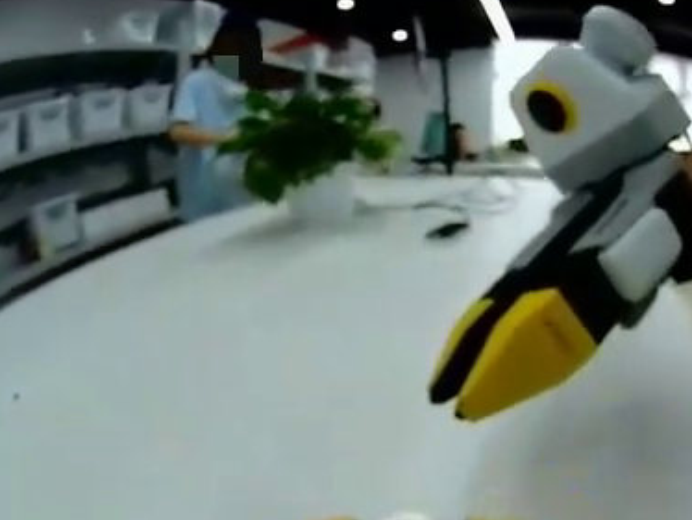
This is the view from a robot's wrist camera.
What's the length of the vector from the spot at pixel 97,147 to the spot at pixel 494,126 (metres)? 4.487
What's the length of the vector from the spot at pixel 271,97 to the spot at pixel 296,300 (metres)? 0.538
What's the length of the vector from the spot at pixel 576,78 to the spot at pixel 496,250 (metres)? 0.414
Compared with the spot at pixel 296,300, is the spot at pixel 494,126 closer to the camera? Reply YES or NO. NO.
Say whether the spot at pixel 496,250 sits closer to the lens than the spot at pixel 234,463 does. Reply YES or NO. NO.
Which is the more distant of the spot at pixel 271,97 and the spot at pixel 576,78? spot at pixel 271,97
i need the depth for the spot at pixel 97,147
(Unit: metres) 2.026
